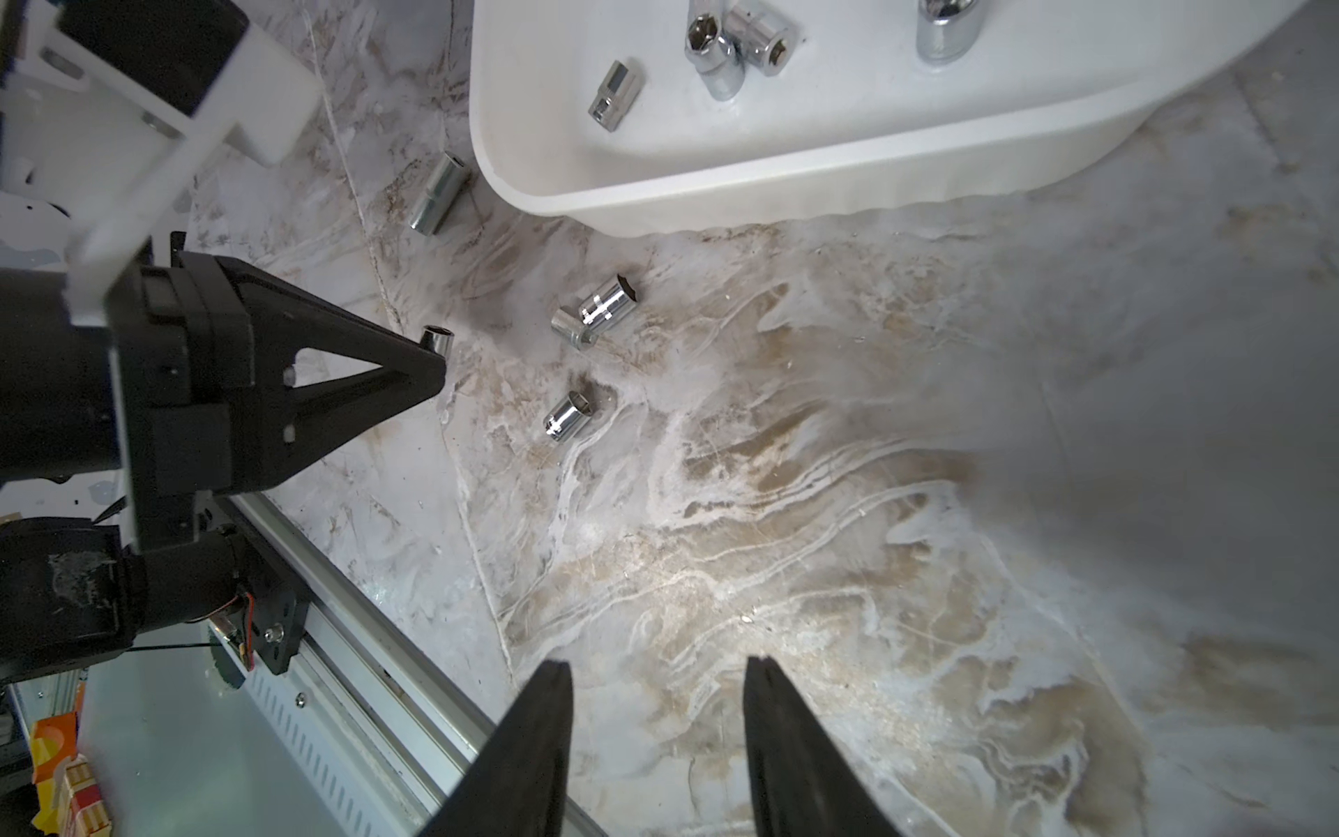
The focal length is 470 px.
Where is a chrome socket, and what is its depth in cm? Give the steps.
Pixel: (569, 416)
Edge pixels: (549, 437), (585, 399)
Size in the image = √((585 - 549)² + (437 - 399)²) = 52 px
Real size ≈ 2.5 cm
Depth = focal length × real size / size in the image = 470 × 2.5 / 52 = 22.6 cm
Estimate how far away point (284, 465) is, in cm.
16.7
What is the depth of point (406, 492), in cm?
30.7
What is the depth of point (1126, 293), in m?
0.15
